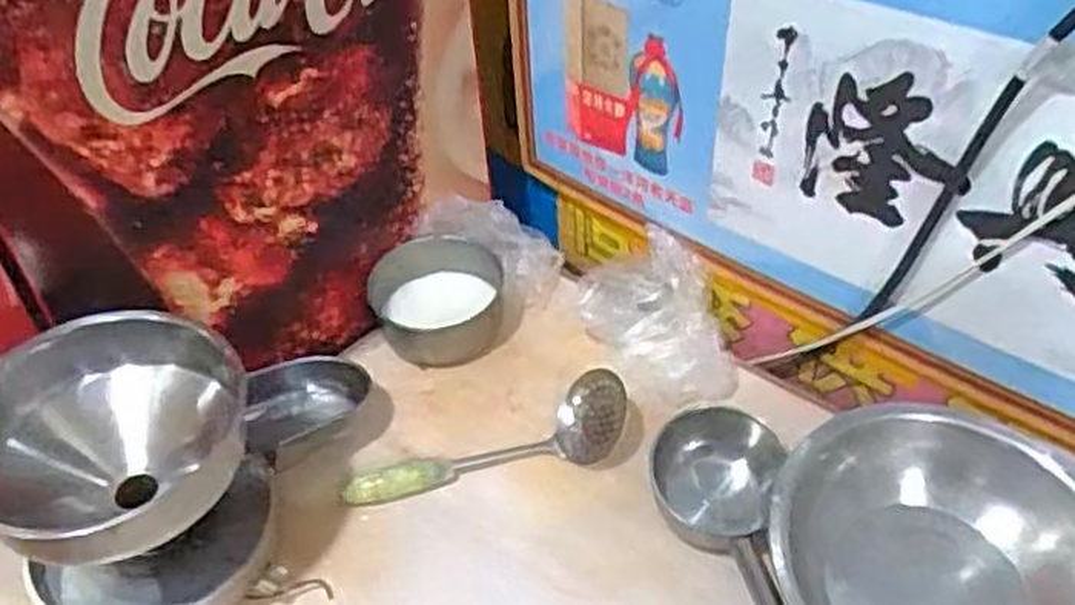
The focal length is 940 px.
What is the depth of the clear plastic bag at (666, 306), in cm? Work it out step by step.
Edges: (616, 259), (720, 401)
Actual span across the view ≈ 22.2 cm
Span in the image = √((720 − 616)² + (401 − 259)²) = 176 px
Depth = focal length × actual span / span in the image = 940 × 22.2 / 176 = 118.6 cm
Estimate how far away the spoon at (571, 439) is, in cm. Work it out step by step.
Edges: (348, 504), (623, 380)
Actual span across the view ≈ 34.0 cm
Span in the image = √((623 − 348)² + (504 − 380)²) = 302 px
Depth = focal length × actual span / span in the image = 940 × 34.0 / 302 = 105.8 cm
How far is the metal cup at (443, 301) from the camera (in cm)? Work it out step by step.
Edges: (367, 301), (503, 301)
Actual span across the view ≈ 18.0 cm
Span in the image = 503 − 367 = 136 px
Depth = focal length × actual span / span in the image = 940 × 18.0 / 136 = 124.4 cm
